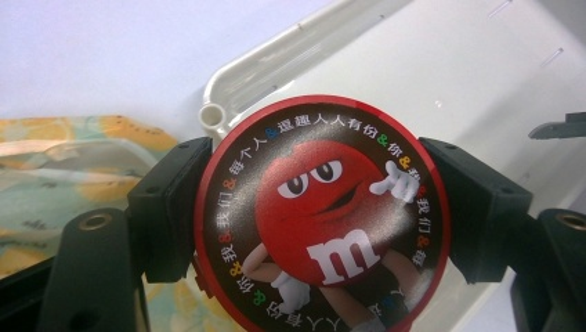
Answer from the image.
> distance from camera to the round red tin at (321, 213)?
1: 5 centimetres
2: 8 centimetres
2: 8 centimetres
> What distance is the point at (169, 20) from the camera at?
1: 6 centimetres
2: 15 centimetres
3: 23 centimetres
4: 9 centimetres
3: 23 centimetres
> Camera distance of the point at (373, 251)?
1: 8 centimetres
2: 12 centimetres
1: 8 centimetres
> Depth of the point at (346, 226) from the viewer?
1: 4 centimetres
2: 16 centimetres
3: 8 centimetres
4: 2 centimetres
3: 8 centimetres
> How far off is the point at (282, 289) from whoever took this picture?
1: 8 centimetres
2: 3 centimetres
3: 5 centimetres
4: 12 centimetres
1: 8 centimetres
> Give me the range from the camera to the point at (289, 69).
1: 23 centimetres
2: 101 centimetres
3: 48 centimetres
1: 23 centimetres
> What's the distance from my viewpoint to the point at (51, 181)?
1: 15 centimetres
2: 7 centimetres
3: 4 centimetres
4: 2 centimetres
1: 15 centimetres
